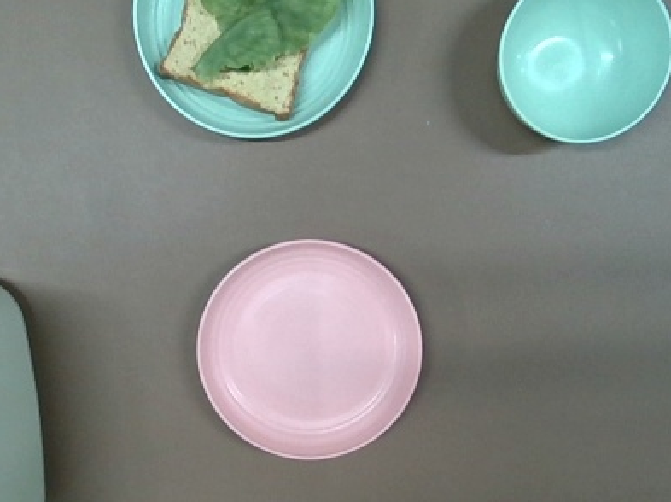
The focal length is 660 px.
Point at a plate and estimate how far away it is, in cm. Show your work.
Location: (338, 53)
Opposite edges: (134, 19), (373, 19)
Apparent span = 373 − 134 = 239 px
Actual span ≈ 19.9 cm
Depth = focal length × actual span ÷ apparent span = 660 × 19.9 ÷ 239 = 55.0 cm
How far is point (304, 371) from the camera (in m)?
0.613
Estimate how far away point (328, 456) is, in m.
0.610
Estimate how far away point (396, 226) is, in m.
0.591
